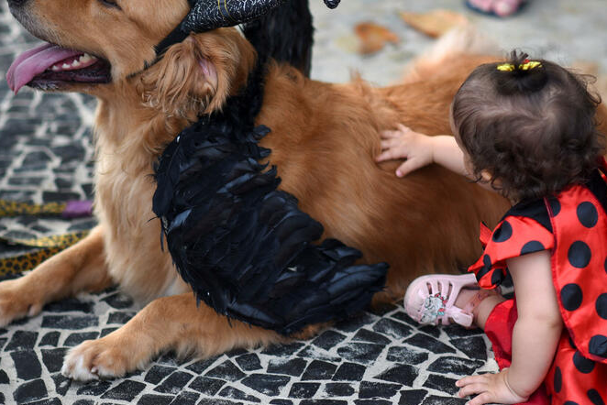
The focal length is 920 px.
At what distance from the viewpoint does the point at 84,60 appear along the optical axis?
2.79 m

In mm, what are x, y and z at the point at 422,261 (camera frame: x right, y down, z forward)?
(401, 200, 3103)

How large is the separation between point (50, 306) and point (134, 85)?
92 centimetres

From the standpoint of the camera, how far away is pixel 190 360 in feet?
9.56

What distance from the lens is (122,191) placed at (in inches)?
115

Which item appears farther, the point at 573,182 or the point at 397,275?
the point at 397,275

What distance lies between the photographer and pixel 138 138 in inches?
110

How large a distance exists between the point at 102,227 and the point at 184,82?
84 cm

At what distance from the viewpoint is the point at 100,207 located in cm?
313

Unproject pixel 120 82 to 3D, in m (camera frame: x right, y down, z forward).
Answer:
(-0.53, -0.35, 2.74)

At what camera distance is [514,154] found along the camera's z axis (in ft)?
7.78

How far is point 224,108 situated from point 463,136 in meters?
0.71

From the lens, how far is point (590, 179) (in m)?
2.48

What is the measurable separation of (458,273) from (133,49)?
1.34 metres

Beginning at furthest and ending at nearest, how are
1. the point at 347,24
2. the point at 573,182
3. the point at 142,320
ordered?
the point at 347,24 > the point at 142,320 > the point at 573,182

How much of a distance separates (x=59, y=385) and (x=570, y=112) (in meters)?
1.70

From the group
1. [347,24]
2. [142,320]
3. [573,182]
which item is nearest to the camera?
[573,182]

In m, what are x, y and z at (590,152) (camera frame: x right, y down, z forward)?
(0.75, -0.13, 2.38)

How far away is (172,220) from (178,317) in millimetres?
359

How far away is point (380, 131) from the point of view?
117 inches

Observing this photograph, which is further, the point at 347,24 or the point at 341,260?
the point at 347,24

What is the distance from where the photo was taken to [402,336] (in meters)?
2.96

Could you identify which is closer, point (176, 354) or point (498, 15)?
point (176, 354)
